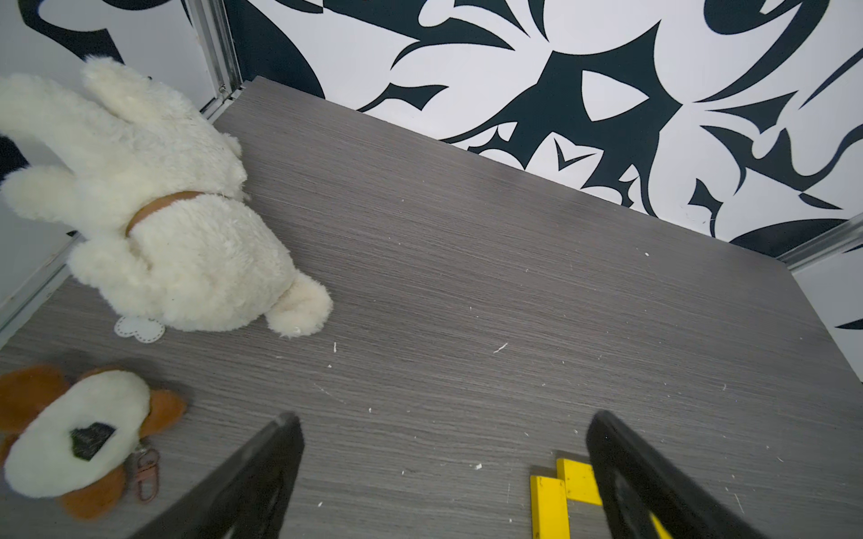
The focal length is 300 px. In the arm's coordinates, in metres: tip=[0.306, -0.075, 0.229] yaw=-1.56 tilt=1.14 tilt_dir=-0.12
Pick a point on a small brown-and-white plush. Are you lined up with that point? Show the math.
Small brown-and-white plush: at (79, 438)
Spot straight below the gripper: (366, 477)
Offset right in the picture ~ -0.195 m
Offset up in the picture ~ 0.015 m
Picture right, in the arm's axes = (cos(yaw), sin(yaw)) = (cos(-1.56), sin(-1.56)) = (0.011, -1.000)
Picture up, in the arm's axes = (-sin(yaw), cos(yaw)) = (1.000, 0.011)
Move = offset right * picture right + offset up * picture up = -0.195 * (0.011, -1.000) + 0.015 * (1.000, 0.011) = (0.013, 0.195) m
New position = tip + move = (0.306, -0.075) + (0.013, 0.195) = (0.319, 0.120) m
Distance to move = sqrt(0.013**2 + 0.195**2) = 0.195 m
Lined up (within 0.02 m)? 0.195 >= 0.02, so no
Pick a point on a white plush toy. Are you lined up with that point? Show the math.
White plush toy: at (163, 223)
Spot straight below the gripper: (366, 477)
Offset right in the picture ~ -0.180 m
Offset up in the picture ~ 0.140 m
Picture right, in the arm's axes = (cos(yaw), sin(yaw)) = (cos(-1.56), sin(-1.56)) = (0.011, -1.000)
Picture up, in the arm's axes = (-sin(yaw), cos(yaw)) = (1.000, 0.011)
Move = offset right * picture right + offset up * picture up = -0.180 * (0.011, -1.000) + 0.140 * (1.000, 0.011) = (0.138, 0.182) m
New position = tip + move = (0.306, -0.075) + (0.138, 0.182) = (0.444, 0.107) m
Distance to move = sqrt(0.138**2 + 0.182**2) = 0.228 m
Lined up (within 0.02 m)? 0.228 >= 0.02, so no
